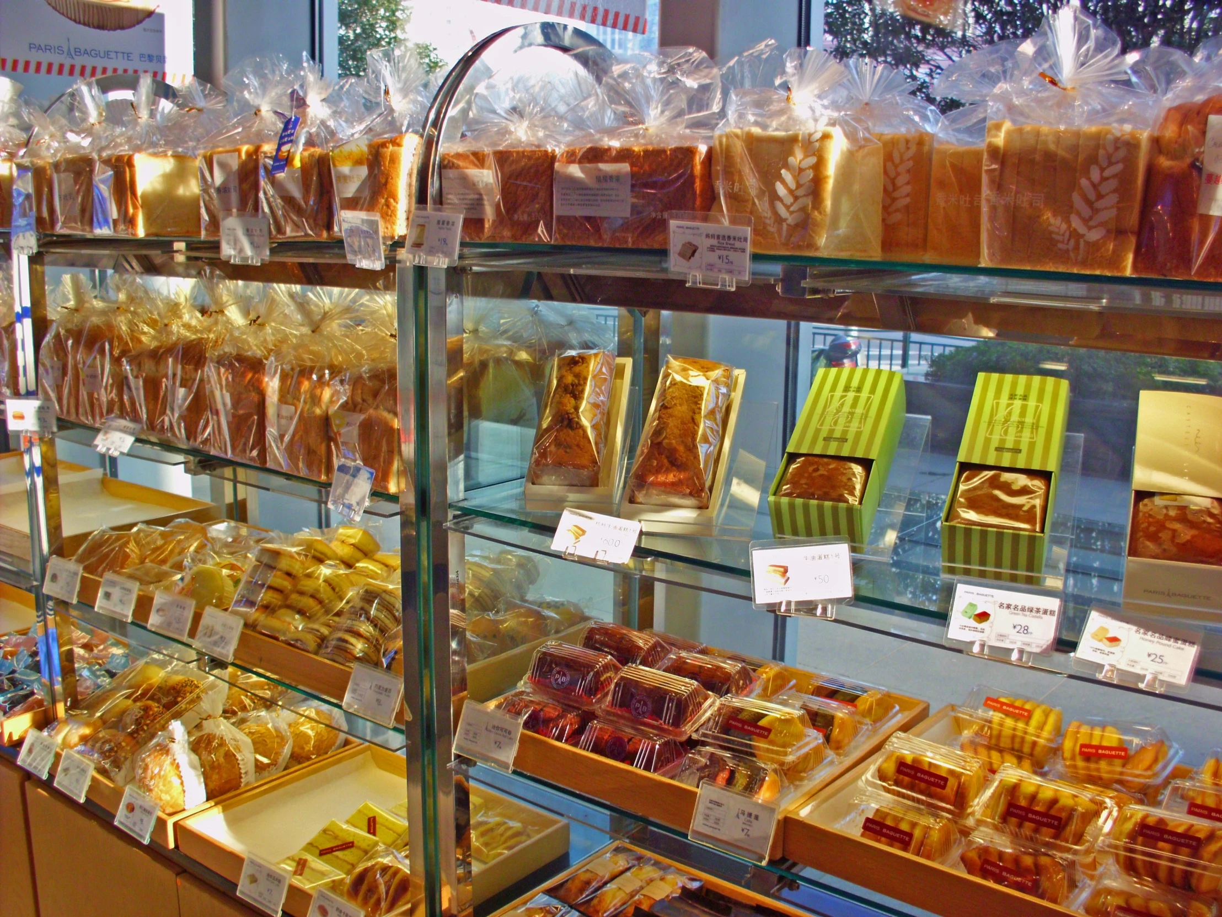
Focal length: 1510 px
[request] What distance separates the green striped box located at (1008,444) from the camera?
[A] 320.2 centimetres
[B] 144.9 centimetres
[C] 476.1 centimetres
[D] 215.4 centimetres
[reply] [B]
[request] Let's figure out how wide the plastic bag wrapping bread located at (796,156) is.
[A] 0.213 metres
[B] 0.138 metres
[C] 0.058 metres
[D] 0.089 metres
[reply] [B]
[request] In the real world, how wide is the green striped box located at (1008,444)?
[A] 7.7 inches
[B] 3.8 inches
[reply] [B]
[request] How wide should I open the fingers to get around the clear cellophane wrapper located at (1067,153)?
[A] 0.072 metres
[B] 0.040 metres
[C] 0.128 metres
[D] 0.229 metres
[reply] [C]
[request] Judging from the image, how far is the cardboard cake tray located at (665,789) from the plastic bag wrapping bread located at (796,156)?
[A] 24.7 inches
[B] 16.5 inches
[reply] [A]
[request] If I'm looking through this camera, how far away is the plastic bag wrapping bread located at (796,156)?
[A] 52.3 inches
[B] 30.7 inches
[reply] [A]
